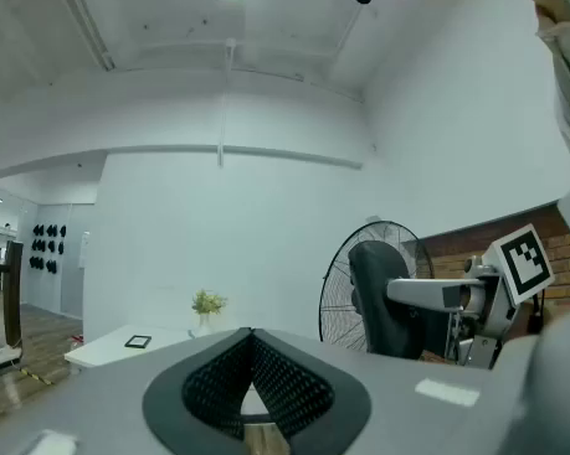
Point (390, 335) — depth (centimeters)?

Roughly 16 centimeters.

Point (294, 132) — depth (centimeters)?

Roughly 155 centimeters.

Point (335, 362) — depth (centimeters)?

Roughly 7 centimeters.

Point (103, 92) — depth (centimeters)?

Roughly 118 centimeters.

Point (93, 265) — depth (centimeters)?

Roughly 92 centimeters.

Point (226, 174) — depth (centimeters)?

Roughly 135 centimeters.

